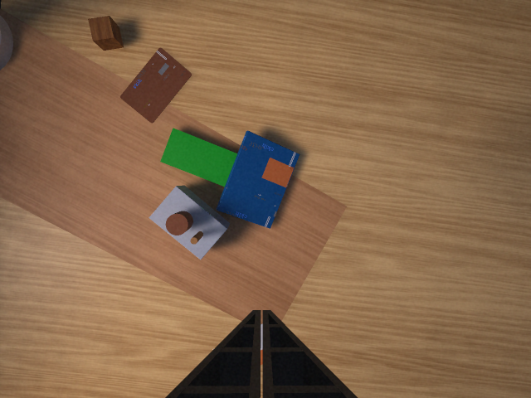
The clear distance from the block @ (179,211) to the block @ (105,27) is 0.196 metres.
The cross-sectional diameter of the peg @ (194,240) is 0.008 metres.
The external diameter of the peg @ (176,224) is 0.025 metres.
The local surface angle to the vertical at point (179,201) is 90°.
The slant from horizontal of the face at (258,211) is 14°.
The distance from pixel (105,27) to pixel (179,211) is 0.241 metres.
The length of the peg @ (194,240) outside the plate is 0.037 metres.
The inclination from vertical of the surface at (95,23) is 90°.
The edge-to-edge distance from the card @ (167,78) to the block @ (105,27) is 0.035 metres.
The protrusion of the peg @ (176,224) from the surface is 0.028 metres.
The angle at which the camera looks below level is 85°.
